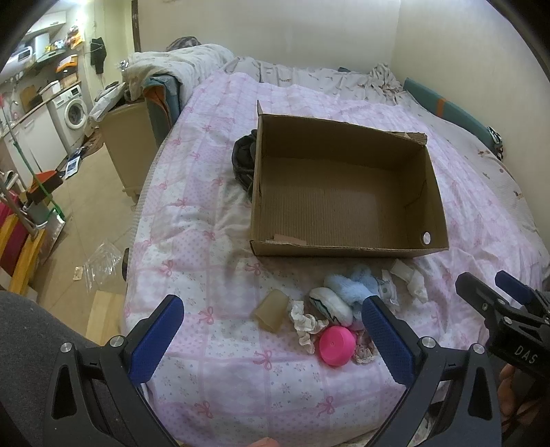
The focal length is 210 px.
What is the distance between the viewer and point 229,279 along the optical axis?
0.873 feet

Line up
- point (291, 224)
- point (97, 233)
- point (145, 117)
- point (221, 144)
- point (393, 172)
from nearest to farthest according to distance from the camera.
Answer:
point (291, 224) < point (393, 172) < point (221, 144) < point (145, 117) < point (97, 233)

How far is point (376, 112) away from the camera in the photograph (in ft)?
2.463

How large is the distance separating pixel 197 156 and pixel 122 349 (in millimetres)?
422

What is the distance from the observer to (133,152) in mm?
717

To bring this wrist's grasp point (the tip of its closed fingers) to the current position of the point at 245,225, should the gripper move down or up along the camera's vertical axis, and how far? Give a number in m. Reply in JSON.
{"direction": "up", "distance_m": 0.049}

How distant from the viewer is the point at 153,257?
0.290 meters

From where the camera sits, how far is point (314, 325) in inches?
8.23

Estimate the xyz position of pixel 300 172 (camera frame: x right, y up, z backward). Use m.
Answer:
(0.047, 0.106, -0.353)

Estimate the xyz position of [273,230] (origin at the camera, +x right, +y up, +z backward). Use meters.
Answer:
(0.001, 0.006, -0.322)

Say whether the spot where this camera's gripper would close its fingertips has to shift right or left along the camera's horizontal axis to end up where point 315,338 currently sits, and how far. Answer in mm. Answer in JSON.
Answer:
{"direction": "right", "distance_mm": 49}

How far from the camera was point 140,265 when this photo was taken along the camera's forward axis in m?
0.280

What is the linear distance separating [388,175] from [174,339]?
446mm

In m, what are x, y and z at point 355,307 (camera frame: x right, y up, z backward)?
(0.091, -0.081, -0.210)

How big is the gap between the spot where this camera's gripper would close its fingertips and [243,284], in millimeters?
142

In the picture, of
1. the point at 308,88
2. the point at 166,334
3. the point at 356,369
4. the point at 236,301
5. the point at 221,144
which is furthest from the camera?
the point at 308,88

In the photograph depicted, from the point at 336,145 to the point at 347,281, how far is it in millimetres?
216

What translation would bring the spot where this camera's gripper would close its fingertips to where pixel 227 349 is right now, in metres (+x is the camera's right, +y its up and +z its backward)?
(-0.050, -0.093, -0.075)

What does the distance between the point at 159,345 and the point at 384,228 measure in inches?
14.14

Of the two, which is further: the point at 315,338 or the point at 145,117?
the point at 145,117

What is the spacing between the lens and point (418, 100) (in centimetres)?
101.0

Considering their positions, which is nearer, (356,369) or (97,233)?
(356,369)

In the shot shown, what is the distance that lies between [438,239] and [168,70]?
0.696m

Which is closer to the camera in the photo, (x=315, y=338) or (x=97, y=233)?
(x=315, y=338)

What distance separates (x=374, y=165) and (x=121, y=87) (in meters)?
0.938

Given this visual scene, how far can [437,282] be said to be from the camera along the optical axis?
10.02 inches

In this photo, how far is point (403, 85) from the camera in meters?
1.111
